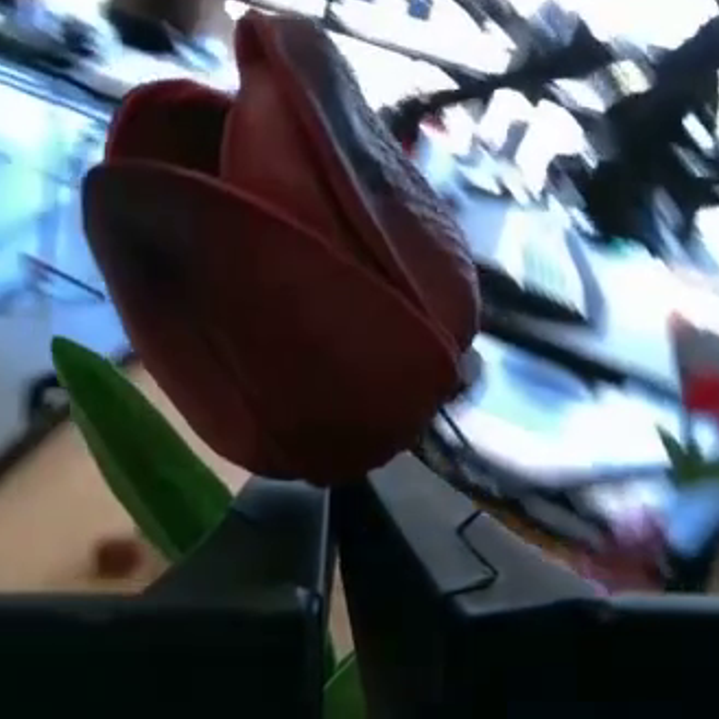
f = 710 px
In camera coordinates, the mauve tulip at <278, 248> has a depth of 8.6 centimetres.
To grasp the mauve tulip at <278, 248>, the gripper must open about 4.6 centimetres.
